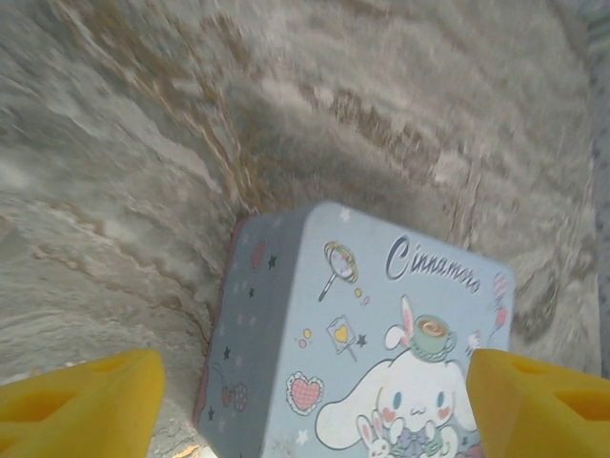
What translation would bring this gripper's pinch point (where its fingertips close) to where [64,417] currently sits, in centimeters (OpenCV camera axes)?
(-4.2, -0.4, -3.2)

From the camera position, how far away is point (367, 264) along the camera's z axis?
16.9cm

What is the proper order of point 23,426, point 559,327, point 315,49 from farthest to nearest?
point 559,327 → point 315,49 → point 23,426

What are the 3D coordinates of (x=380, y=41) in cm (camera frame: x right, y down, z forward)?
(5.5, -14.6, 28.9)

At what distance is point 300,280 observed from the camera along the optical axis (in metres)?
0.148

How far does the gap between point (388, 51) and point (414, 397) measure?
249 mm

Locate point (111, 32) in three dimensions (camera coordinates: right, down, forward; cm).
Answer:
(-9.6, -9.6, 18.0)

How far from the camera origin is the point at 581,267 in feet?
1.657

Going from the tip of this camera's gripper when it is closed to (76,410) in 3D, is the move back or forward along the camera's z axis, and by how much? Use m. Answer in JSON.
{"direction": "back", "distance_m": 0.030}

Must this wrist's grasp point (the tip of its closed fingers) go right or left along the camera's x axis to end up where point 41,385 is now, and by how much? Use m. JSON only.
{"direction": "left", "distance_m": 0.053}

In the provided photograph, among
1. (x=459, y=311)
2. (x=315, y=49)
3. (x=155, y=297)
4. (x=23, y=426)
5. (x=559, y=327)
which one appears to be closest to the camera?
(x=23, y=426)

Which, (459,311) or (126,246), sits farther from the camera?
(459,311)

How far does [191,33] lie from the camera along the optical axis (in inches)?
7.98

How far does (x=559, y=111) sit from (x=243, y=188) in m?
0.460

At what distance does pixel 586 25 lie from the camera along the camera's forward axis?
547mm

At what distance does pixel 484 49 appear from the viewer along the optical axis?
0.377m

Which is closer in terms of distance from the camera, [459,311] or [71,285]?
[71,285]

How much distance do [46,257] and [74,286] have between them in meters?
0.018

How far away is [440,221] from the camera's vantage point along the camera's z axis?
0.326m

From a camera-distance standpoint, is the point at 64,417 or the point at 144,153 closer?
the point at 64,417

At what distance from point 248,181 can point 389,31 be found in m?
0.179

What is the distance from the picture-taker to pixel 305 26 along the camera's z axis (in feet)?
0.811

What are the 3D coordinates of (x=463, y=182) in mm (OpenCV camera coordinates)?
(144, -44, 348)

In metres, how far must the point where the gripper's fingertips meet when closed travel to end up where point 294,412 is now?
0.064

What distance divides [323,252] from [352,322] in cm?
3.4

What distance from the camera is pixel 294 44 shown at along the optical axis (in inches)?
9.52

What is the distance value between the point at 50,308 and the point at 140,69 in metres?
0.122
